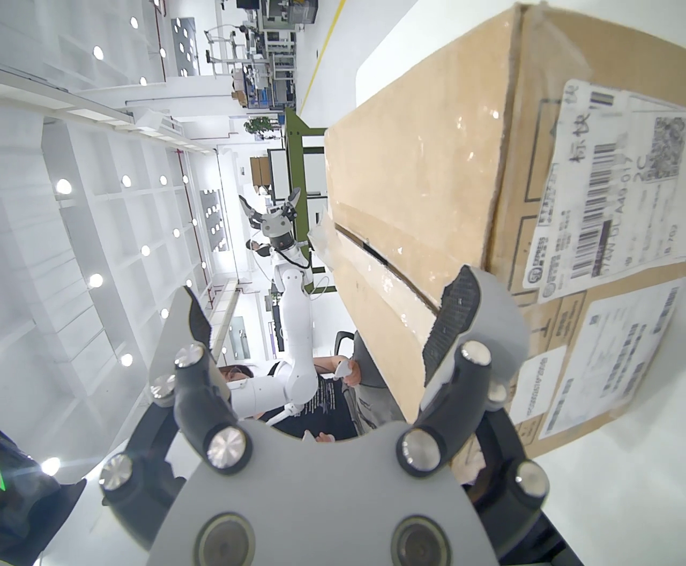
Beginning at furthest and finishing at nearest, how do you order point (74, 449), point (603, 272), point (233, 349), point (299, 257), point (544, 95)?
point (233, 349), point (74, 449), point (299, 257), point (603, 272), point (544, 95)

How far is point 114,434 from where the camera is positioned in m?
4.033

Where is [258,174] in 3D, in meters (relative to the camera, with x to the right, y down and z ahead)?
(-0.543, -0.742, 1.906)

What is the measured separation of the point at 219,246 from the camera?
6928 millimetres

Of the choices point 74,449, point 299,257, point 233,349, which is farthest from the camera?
point 233,349

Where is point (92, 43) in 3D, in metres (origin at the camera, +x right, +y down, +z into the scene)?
(-3.937, -3.841, 3.734)

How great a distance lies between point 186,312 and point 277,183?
6.485ft

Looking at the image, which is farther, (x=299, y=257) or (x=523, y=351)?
(x=299, y=257)

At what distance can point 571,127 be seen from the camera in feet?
0.253

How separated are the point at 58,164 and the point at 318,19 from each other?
14.603ft

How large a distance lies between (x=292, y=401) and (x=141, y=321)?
556.5 centimetres

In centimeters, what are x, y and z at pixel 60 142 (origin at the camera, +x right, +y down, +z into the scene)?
(-419.9, -206.0, 364.9)

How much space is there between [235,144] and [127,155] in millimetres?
2307

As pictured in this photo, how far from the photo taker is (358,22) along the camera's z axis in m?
2.033

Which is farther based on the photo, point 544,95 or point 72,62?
point 72,62

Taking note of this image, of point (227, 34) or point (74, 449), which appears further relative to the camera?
point (227, 34)

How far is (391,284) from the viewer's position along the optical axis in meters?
0.191

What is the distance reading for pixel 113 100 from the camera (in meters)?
4.359

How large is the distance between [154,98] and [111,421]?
6.182m

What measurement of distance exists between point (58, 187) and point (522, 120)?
5.774m

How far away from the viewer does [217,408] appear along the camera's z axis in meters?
0.067

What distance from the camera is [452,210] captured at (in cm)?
10.9

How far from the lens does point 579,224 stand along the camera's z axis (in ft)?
0.304
